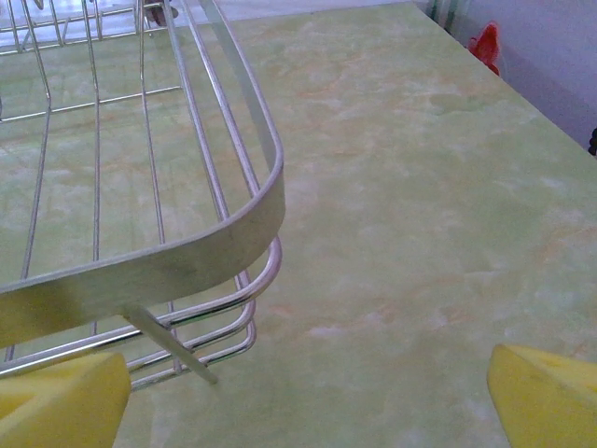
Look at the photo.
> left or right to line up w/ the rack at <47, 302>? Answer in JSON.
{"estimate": "left"}
